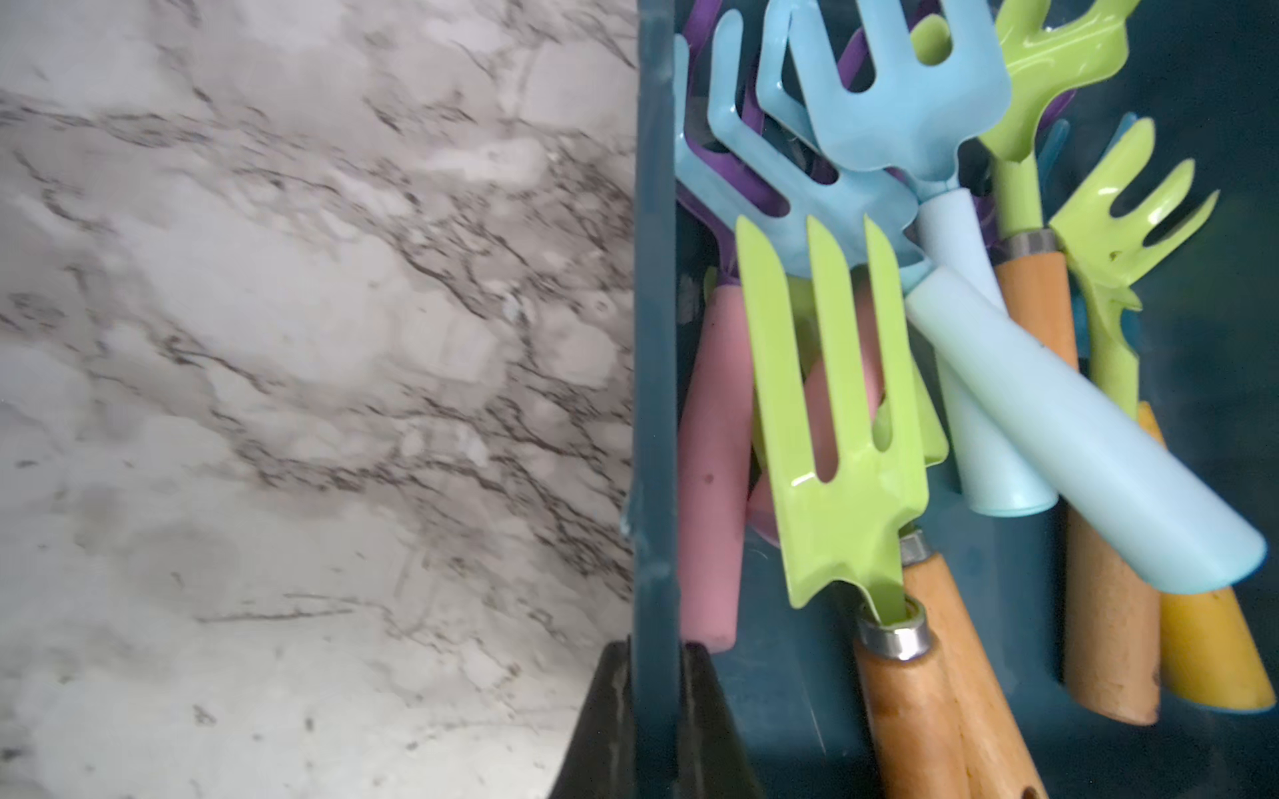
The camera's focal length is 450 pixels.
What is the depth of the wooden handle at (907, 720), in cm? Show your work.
True span ~ 2.3 cm
Opposite edges: (870, 728), (958, 710)
Span in pixels = sqrt((958 - 870)**2 + (728 - 710)**2) = 90 px
Distance = focal length * true span / span in pixels = 450 * 2.3 / 90 = 11.5 cm
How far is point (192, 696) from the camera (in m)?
0.118
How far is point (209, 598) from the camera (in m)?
0.122
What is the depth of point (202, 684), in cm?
11.8
